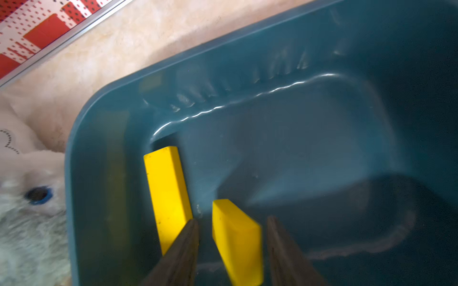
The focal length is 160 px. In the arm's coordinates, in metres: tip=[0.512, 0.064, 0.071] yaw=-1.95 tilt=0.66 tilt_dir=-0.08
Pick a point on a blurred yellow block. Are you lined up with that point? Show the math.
Blurred yellow block: pixel (237, 240)
Spot straight below the gripper: (231, 232)
Offset right in the picture: about 0.005 m
Offset up in the picture: about 0.000 m
Picture right, in the arm's axes = (cos(yaw), sin(yaw)) = (cos(-1.95), sin(-1.95)) = (-0.370, -0.929)
Picture up, in the arm's axes = (-sin(yaw), cos(yaw)) = (0.929, -0.370)
Move = offset right * picture right + offset up * picture up = 0.005 * (-0.370, -0.929) + 0.000 * (0.929, -0.370) = (-0.002, -0.005) m
New position = tip + move = (0.512, 0.064) + (-0.002, -0.005) = (0.510, 0.059) m
Length of the move = sqrt((-0.002)^2 + (-0.005)^2) = 0.005 m
Lined up (within 0.02 m)? 0.005 < 0.02, so yes
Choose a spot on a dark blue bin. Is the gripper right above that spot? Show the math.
Dark blue bin: pixel (247, 62)
Spot straight below the gripper: (231, 232)
Offset right in the picture: about 0.010 m
Offset up in the picture: about 0.105 m
Picture right, in the arm's axes = (cos(yaw), sin(yaw)) = (cos(-1.95), sin(-1.95)) = (-0.370, -0.929)
Picture up, in the arm's axes = (-sin(yaw), cos(yaw)) = (0.929, -0.370)
Move = offset right * picture right + offset up * picture up = 0.010 * (-0.370, -0.929) + 0.105 * (0.929, -0.370) = (0.094, -0.048) m
New position = tip + move = (0.512, 0.064) + (0.094, -0.048) = (0.606, 0.016) m
Length of the move = sqrt(0.094^2 + (-0.048)^2) = 0.106 m
Lined up (within 0.02 m)? 0.106 >= 0.02, so no
